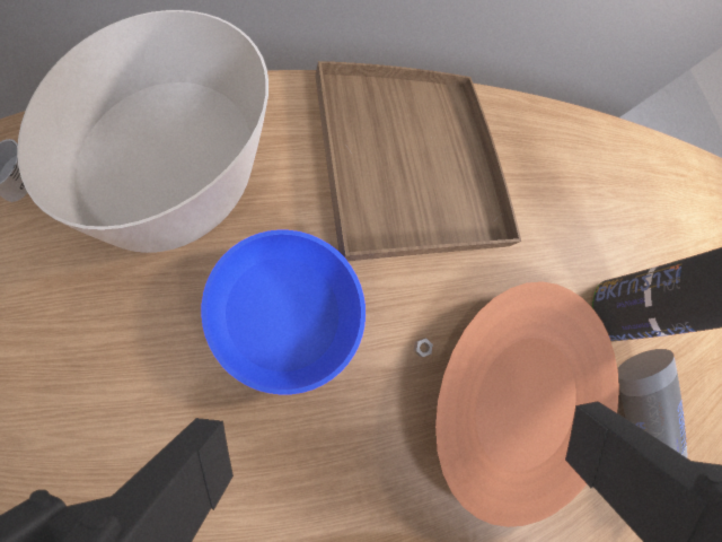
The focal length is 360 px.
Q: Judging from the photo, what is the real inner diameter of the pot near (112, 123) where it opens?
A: 13.0 centimeters.
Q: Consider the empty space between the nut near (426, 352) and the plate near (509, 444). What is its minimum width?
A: 1.6 centimeters.
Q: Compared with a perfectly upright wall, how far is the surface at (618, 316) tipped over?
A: 0 deg.
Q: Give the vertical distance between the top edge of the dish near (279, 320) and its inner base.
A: 1.9 centimeters.
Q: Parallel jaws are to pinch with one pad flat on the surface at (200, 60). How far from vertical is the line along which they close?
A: 83 deg.
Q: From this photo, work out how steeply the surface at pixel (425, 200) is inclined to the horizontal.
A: 0 deg.
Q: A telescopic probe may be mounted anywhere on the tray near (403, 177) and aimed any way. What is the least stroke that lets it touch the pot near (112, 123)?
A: 4.3 centimeters.
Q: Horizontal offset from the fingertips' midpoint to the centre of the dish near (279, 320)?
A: 5.6 centimeters.
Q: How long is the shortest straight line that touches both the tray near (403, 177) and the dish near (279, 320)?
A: 0.5 centimeters.
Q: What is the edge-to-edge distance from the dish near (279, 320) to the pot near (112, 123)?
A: 1.9 centimeters.
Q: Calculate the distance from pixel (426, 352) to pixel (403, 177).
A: 11.2 centimeters.
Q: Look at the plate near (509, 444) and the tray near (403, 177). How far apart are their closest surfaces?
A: 3.0 centimeters.
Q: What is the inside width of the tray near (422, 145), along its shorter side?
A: 12.0 centimeters.
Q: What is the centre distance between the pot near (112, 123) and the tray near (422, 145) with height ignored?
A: 16.6 centimeters.
